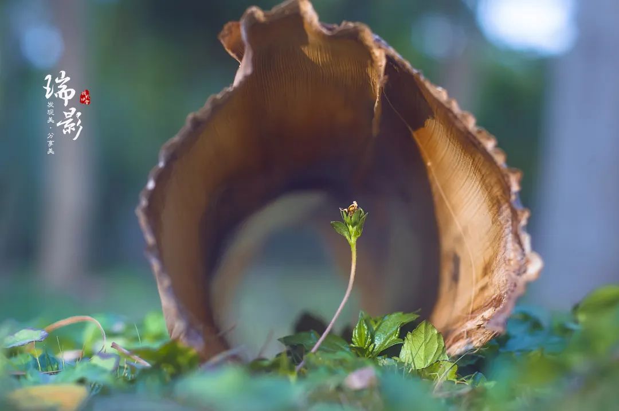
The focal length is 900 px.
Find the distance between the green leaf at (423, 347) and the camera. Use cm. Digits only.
37.0
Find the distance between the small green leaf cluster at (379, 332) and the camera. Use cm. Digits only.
38.3
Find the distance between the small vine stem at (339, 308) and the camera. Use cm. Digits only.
37.4
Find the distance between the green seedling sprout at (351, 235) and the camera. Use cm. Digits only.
37.8
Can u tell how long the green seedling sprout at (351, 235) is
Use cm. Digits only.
7.4
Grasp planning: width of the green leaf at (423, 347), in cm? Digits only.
1.6
